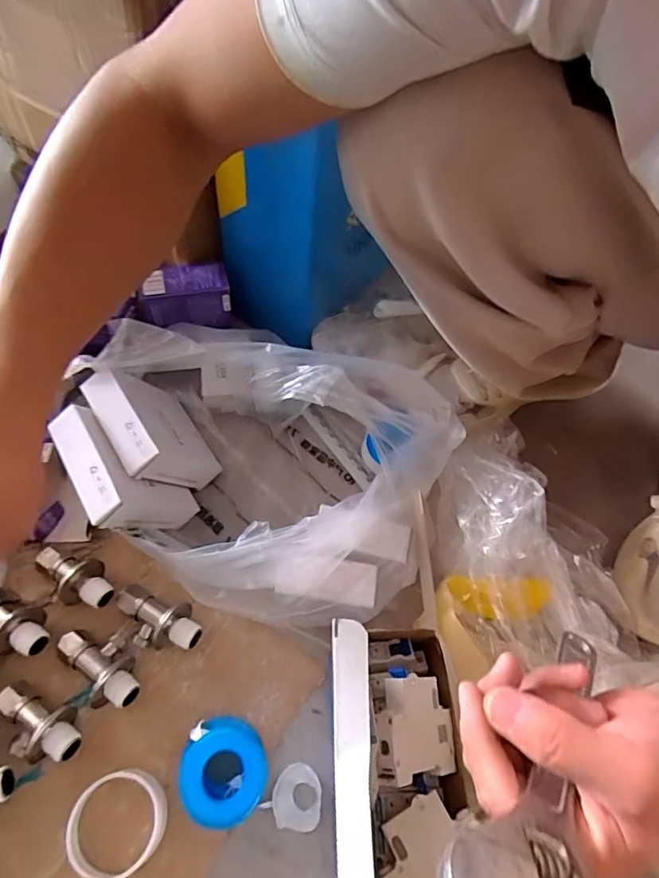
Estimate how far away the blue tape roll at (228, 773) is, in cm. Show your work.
Opposite edges: (223, 715), (223, 830)
Real span ~ 9.1 cm
Span in the image = 830 - 715 = 115 px
Focal length ~ 500 px
Depth = focal length * real span / span in the image = 500 * 9.1 / 115 = 39.6 cm
